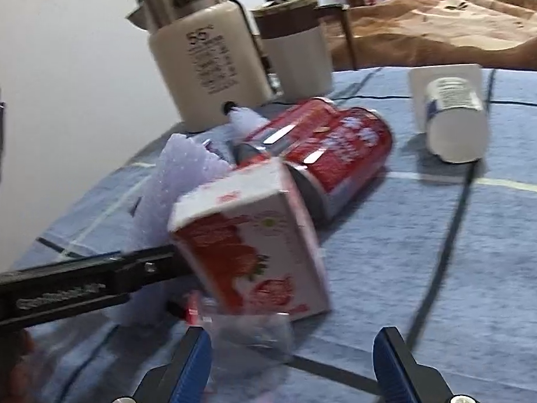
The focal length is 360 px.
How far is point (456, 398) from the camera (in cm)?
7.6
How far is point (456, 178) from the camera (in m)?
0.223
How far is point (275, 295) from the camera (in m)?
0.165
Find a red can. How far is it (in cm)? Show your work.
Position in the image: (332, 163)
Edge pixels: (319, 132), (362, 188)
Apparent size = sqrt((362 - 319)**2 + (188 - 132)**2) = 71 px
Actual size ~ 4.4 cm
Distance = focal length * actual size / apparent size = 360 * 4.4 / 71 = 22.3 cm
